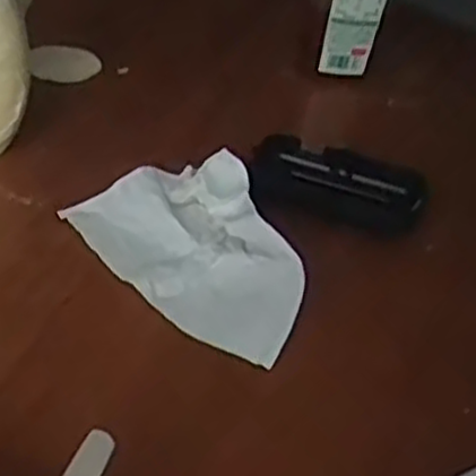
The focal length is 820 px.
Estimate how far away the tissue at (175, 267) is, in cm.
46.2
